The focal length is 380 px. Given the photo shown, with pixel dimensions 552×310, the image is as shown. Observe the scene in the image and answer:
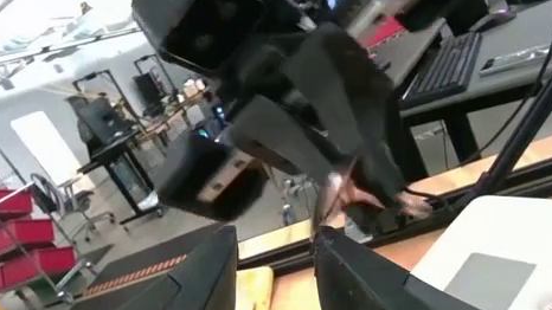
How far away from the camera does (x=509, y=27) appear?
3.865 ft

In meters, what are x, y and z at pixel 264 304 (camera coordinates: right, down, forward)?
(-0.020, 0.260, 0.652)

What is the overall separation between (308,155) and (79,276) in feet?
13.14

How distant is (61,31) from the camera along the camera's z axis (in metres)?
4.39

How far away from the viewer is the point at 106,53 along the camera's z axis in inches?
183.43

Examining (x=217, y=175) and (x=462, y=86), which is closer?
(x=217, y=175)

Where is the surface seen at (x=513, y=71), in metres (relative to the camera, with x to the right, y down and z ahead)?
(0.528, -0.185, 0.906)

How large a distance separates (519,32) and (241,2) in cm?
117.0

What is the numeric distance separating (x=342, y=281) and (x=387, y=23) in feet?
0.48

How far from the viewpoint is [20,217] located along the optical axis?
317.1cm

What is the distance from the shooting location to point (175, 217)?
12.899 ft

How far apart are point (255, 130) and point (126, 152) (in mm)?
4363

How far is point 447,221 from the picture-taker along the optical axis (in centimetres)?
64.8

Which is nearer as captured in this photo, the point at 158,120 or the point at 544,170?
the point at 544,170

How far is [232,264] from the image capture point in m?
0.08

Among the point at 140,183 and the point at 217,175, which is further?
the point at 140,183

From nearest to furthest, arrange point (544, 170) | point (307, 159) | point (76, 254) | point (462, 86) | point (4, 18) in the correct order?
point (307, 159)
point (544, 170)
point (462, 86)
point (76, 254)
point (4, 18)

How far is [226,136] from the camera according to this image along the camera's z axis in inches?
7.47

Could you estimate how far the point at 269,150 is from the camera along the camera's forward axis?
187 mm

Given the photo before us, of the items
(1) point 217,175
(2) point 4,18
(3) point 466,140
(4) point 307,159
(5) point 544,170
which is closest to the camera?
(4) point 307,159

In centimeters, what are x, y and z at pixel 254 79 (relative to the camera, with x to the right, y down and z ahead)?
(-1.1, -3.7, 19.0)

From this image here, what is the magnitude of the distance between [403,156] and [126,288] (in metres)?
2.70

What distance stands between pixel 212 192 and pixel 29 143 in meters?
4.50
